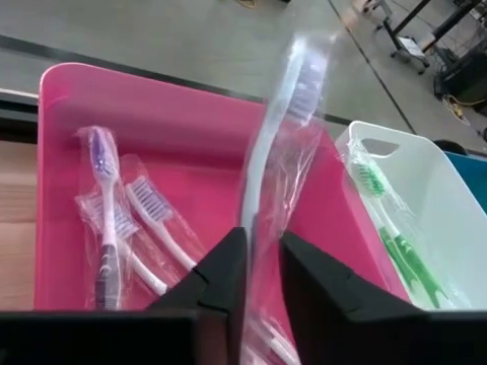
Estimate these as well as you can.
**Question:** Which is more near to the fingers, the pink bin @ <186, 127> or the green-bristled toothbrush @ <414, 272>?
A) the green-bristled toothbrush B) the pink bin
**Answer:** B

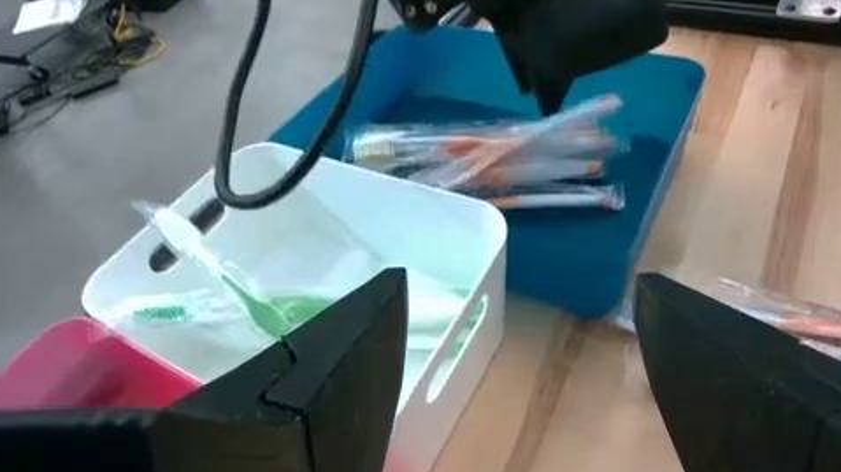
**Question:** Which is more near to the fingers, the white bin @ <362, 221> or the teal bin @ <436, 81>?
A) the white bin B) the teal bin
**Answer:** A

